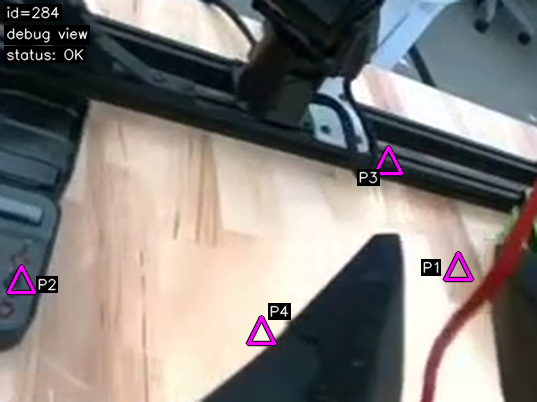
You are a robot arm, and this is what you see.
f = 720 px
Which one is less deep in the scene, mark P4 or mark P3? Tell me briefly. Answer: I'd say mark P4.
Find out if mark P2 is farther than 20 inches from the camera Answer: nope
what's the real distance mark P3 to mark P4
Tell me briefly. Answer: It's about 8.6 inches.
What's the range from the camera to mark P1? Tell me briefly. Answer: Around 22.0 inches.
